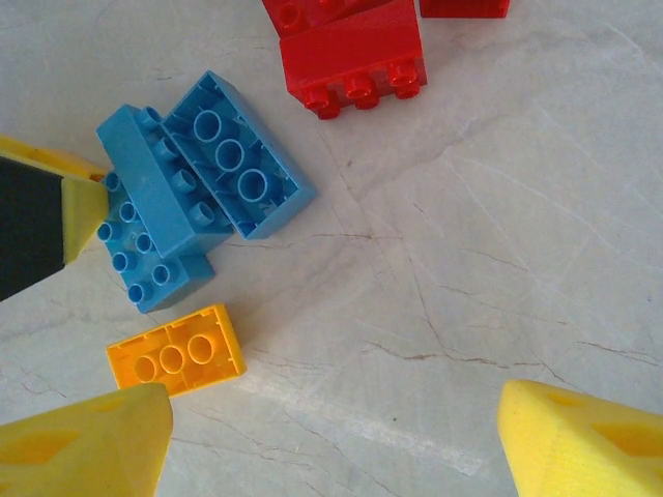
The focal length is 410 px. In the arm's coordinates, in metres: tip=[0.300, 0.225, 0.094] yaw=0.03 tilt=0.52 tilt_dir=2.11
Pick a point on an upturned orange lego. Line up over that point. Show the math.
Upturned orange lego: pixel (176, 350)
Where the gripper would land: (384, 331)
Offset right in the picture ~ -0.090 m
Offset up in the picture ~ -0.008 m
Picture right, in the arm's axes = (cos(yaw), sin(yaw)) = (cos(0.03), sin(0.03)) = (1.000, 0.030)
Picture up, in the arm's axes = (-sin(yaw), cos(yaw)) = (-0.030, 1.000)
Move = offset right * picture right + offset up * picture up = -0.090 * (1.000, 0.030) + (-0.008) * (-0.030, 1.000) = (-0.090, -0.011) m
Target = tip + move = (0.300, 0.225) + (-0.090, -0.011) = (0.210, 0.214) m
Distance to move = sqrt((-0.090)**2 + (-0.011)**2) = 0.091 m
Lined up to begin with (within 0.02 m)? 0.091 >= 0.02, so no
